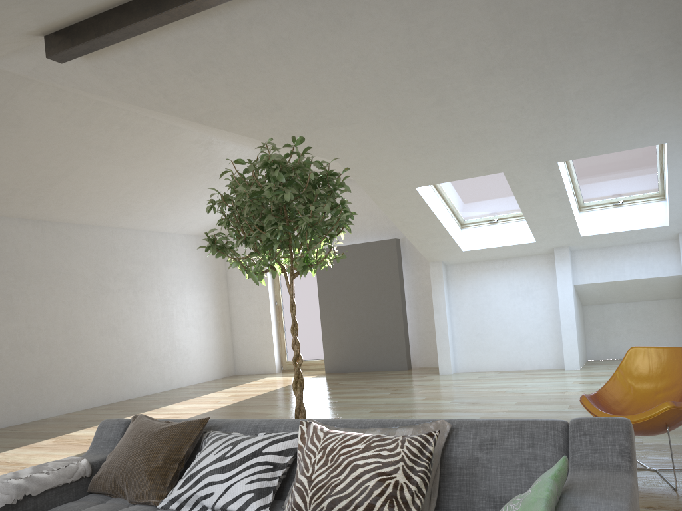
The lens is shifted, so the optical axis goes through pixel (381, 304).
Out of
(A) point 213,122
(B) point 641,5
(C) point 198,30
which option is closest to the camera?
(B) point 641,5

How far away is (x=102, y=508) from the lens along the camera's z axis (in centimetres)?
244

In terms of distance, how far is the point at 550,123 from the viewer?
5.69 m

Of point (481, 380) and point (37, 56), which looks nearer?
point (37, 56)

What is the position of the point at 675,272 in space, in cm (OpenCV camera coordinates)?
(386, -42, 777)

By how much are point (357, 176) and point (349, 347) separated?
4.25m

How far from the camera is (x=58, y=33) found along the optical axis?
4908 mm

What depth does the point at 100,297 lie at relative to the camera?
9.13 meters

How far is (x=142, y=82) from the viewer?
5.54 metres

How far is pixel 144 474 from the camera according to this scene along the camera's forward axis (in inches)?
97.8

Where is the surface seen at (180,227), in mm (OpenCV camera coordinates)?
(-3607, -1371, 10568)

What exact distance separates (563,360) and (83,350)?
703 centimetres

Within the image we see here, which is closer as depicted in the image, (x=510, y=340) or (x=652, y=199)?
(x=652, y=199)

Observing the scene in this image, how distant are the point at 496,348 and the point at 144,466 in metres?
6.85

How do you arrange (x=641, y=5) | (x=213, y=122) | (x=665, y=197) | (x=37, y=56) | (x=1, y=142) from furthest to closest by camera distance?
1. (x=665, y=197)
2. (x=1, y=142)
3. (x=213, y=122)
4. (x=37, y=56)
5. (x=641, y=5)

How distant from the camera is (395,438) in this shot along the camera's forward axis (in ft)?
6.56

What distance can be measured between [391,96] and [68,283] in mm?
5890

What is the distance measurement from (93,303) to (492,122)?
6613 mm

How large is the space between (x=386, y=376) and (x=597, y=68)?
564 centimetres

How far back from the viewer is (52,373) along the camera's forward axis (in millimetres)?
8308

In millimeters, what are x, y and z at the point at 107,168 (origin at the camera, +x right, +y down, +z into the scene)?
(-3644, -1815, 7851)

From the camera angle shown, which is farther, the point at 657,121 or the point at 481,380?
the point at 481,380

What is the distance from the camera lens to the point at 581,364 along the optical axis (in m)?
8.31
